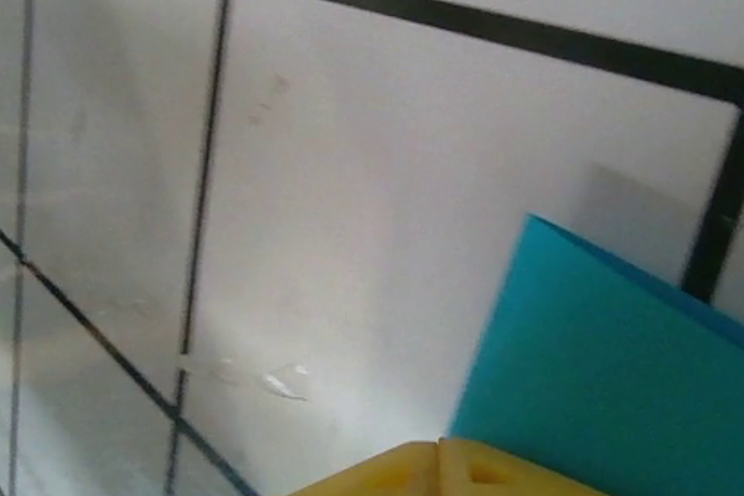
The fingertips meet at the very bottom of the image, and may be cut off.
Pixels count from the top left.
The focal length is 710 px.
side shift to align with the teal paper at column 608, row 380:
Right: 2 cm
